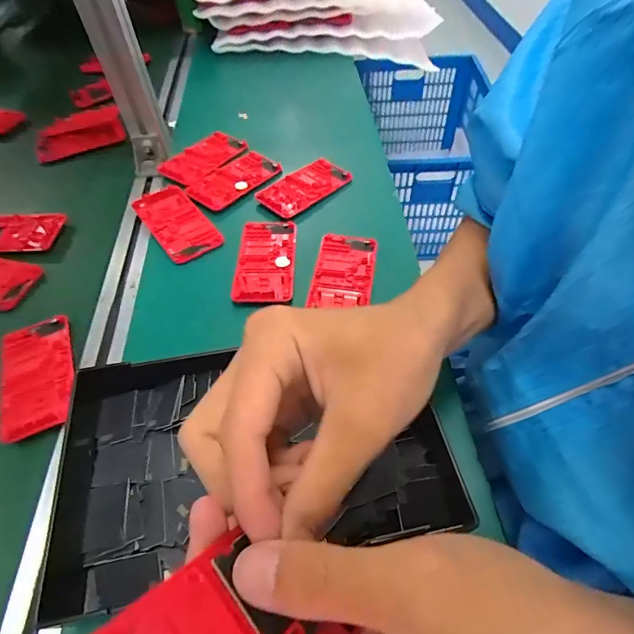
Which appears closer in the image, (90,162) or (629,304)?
(629,304)

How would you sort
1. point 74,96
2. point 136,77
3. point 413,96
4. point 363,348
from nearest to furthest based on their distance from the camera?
point 363,348, point 136,77, point 74,96, point 413,96

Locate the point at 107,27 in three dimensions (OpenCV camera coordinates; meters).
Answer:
(-0.233, -0.320, 0.459)

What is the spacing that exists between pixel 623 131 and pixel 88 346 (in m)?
0.44

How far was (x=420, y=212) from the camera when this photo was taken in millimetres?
1315

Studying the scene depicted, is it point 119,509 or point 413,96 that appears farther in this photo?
point 413,96

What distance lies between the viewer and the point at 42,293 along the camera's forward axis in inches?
17.76

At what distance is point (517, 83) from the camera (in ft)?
0.87

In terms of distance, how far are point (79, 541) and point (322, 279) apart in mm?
292

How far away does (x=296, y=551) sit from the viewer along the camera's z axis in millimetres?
144

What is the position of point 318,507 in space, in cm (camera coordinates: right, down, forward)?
(0.1, 7.4, 16.0)

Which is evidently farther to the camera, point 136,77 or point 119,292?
point 136,77

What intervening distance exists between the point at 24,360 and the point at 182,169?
0.30 m

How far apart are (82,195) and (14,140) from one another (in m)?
0.11

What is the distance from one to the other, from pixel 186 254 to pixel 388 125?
152.0cm

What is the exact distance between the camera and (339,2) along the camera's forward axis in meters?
0.76

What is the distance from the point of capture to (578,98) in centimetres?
20.8

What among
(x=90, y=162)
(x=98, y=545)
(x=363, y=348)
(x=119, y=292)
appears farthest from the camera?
(x=90, y=162)

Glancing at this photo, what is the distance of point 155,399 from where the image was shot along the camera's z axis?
0.33 m

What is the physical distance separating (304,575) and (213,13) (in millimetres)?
865

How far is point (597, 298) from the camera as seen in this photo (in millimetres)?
215

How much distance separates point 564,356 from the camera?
0.801ft

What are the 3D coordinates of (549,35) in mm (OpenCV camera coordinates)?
(144, -174, 256)
